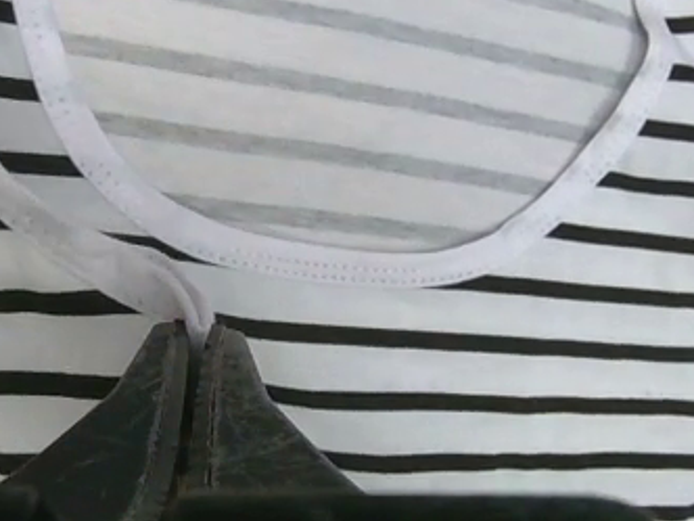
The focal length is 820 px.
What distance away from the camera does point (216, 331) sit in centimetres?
13.8

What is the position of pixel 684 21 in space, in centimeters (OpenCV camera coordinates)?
(10.2, -7.3, 26.3)

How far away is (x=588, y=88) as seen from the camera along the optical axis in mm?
253

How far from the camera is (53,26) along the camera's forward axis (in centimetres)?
18.6

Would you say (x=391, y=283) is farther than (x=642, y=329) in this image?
No

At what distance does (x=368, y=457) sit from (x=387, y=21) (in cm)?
12.0

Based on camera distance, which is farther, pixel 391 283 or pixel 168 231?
pixel 391 283

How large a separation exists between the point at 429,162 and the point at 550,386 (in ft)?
0.260

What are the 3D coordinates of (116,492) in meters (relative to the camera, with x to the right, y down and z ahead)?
(-0.021, 0.021, 0.074)

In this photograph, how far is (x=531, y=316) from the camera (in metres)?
0.252

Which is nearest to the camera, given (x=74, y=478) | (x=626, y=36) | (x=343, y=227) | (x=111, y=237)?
(x=74, y=478)

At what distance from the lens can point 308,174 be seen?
21.9 centimetres

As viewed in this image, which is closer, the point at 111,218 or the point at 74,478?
the point at 74,478

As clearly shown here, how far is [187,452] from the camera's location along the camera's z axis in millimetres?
90

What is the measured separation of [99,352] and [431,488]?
0.349ft

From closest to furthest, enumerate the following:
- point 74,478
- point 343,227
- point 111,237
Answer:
point 74,478 → point 111,237 → point 343,227

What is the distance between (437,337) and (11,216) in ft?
0.401

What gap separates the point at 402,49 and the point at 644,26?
8.1 cm

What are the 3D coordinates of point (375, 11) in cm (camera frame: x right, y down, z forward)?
(0.7, -6.7, 22.2)

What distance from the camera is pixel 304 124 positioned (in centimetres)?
21.7

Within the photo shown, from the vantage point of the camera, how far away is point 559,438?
0.853 ft

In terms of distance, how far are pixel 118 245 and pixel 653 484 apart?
0.191 m

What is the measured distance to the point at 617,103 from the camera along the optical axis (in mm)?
258
